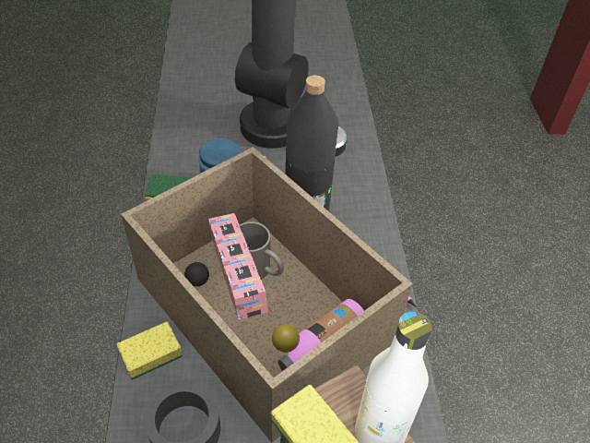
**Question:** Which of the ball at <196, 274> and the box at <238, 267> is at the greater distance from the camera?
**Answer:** the ball

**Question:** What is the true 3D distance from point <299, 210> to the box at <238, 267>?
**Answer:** 6.9 inches

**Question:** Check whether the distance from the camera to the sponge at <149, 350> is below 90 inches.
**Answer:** yes

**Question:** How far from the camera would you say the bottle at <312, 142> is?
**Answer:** 39.5 inches

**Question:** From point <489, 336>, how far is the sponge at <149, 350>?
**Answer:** 47.3 inches

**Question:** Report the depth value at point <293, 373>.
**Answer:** 30.6 inches

